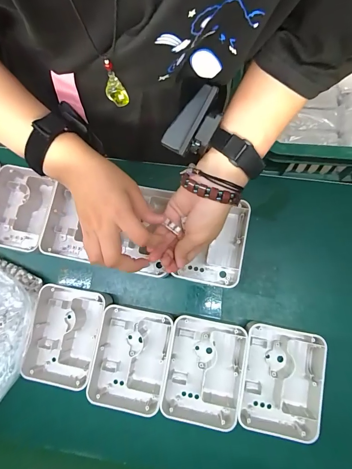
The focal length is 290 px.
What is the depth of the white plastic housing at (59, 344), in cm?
40.6
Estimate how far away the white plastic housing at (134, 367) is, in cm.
39.6
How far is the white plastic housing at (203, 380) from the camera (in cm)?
38.6
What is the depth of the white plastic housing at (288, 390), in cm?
37.9
